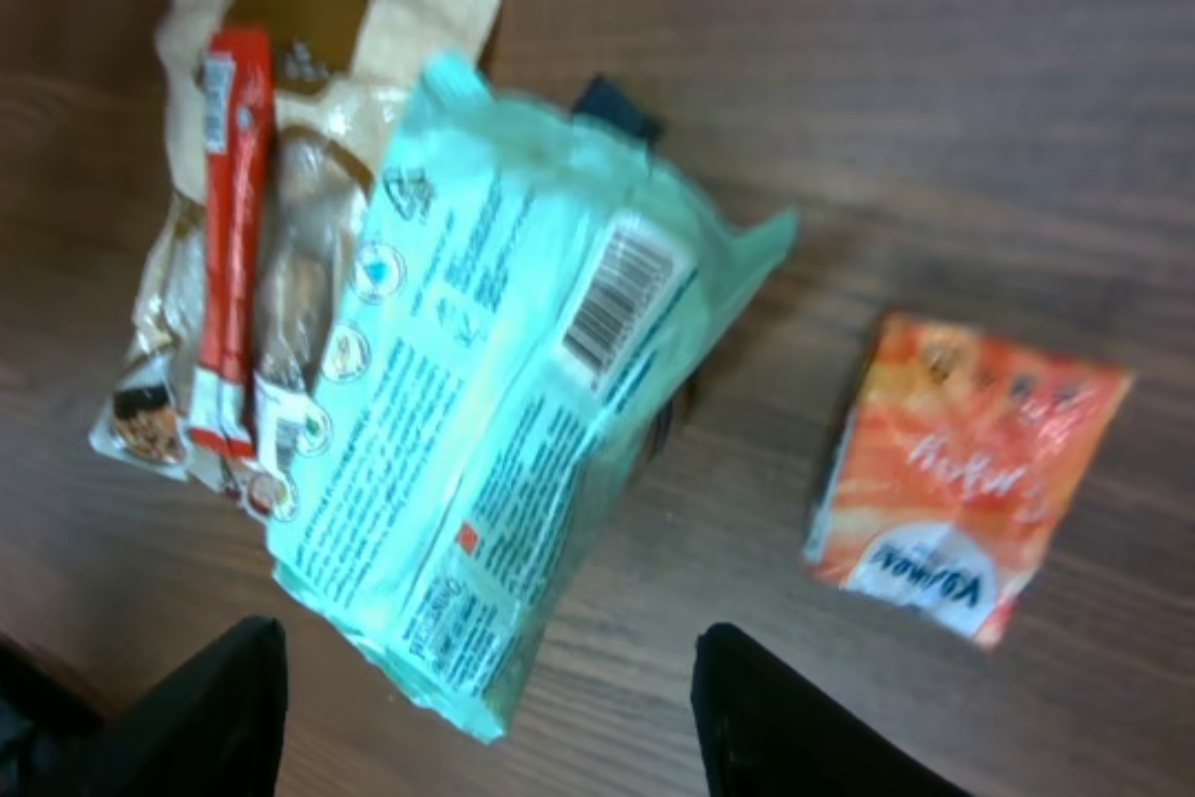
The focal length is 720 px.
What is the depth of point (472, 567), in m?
0.15
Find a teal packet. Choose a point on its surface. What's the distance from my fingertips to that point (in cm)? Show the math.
Where the fingertips would meet: pixel (494, 659), depth: about 9.5 cm
Teal packet: pixel (554, 280), depth: about 12.6 cm
Forward = object depth - fingertip depth = 12.6 - 9.5 = 3.1 cm
Right of the fingertips: about 1.0 cm
Down from the fingertips: about -5.5 cm
Straight-line distance = sqrt(forward^2 + right^2 + down^2) = sqrt(3.1^2 + 1.0^2 + (-5.5)^2) = 6.4 cm
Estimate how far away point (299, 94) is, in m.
0.24
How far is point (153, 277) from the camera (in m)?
0.31
